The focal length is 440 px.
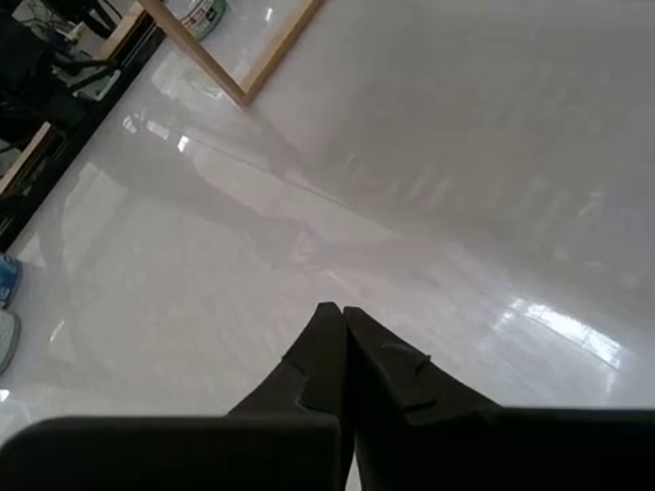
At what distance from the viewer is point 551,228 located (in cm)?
25.2

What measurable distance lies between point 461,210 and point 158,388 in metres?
0.262

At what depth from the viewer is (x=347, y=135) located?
35.4 centimetres

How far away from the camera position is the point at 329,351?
0.078m

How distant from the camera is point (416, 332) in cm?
26.3

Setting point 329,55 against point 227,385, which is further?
point 329,55

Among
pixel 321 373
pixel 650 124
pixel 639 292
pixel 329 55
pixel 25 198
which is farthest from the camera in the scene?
pixel 25 198

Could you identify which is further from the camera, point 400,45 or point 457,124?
point 400,45

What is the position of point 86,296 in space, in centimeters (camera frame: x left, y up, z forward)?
(24.7, -5.3, 43.0)

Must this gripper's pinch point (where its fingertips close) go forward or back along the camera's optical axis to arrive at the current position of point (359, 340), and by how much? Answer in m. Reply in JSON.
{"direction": "back", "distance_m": 0.026}

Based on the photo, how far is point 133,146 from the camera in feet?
1.669

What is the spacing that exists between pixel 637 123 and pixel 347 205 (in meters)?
0.178

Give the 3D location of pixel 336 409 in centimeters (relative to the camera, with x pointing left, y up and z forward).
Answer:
(-0.1, -2.3, 6.1)

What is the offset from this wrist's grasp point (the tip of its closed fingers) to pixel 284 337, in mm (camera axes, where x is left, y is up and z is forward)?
(33, -45, 193)

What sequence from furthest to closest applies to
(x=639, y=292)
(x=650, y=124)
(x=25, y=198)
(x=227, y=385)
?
(x=25, y=198) > (x=227, y=385) > (x=650, y=124) > (x=639, y=292)

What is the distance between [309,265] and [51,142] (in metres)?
0.508

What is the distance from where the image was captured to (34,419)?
0.388 meters

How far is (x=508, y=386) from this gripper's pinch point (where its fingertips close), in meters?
0.159

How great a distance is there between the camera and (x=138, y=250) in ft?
1.381

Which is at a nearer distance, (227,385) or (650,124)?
(650,124)

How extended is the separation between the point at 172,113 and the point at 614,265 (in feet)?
1.483

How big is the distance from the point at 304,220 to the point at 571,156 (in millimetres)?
179

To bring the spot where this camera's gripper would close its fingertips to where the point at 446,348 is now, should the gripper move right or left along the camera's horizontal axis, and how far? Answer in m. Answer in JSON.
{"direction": "right", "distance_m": 0.064}

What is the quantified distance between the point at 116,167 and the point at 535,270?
46.4 centimetres

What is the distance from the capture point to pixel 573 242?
24.4 cm

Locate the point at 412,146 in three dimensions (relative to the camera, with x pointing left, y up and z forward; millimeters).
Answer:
(-61, 71, 320)

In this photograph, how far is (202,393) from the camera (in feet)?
1.031
